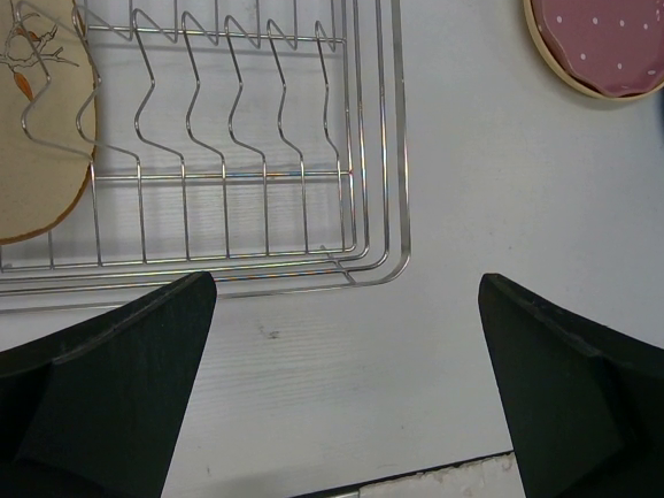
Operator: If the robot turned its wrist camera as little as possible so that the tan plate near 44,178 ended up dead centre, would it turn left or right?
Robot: left
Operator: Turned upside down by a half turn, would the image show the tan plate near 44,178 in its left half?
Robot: no
